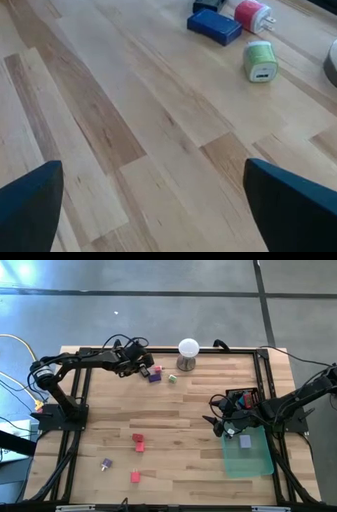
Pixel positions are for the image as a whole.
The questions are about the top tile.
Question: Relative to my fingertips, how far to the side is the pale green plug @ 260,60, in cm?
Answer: Approximately 12.3 cm to the right.

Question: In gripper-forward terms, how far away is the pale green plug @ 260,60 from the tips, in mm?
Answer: Around 233 mm to go.

